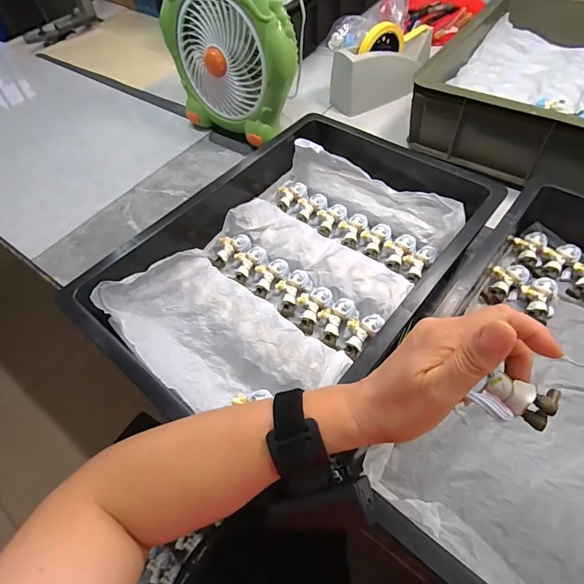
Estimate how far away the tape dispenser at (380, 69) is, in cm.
69.1
